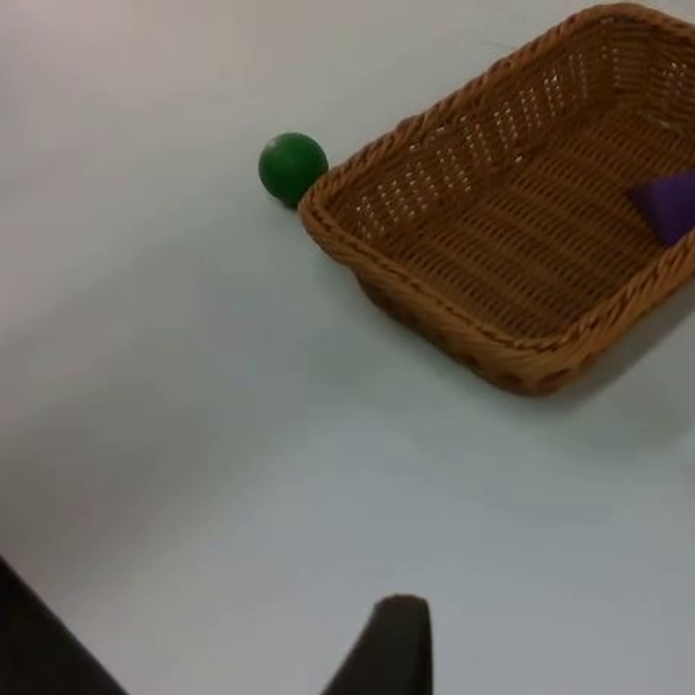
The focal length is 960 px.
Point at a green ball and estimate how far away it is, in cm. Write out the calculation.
Pixel: (293, 161)
Endpoints: (269, 190), (312, 138)
Apparent span = √((312 − 269)² + (190 − 138)²) = 67 px
Real span ≈ 4.3 cm
Depth = focal length × real span ÷ apparent span = 960 × 4.3 ÷ 67 = 61.6 cm
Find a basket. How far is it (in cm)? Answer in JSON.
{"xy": [485, 220], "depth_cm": 59.6}
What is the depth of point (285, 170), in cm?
60.4
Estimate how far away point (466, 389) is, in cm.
51.3
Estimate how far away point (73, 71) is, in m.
0.735
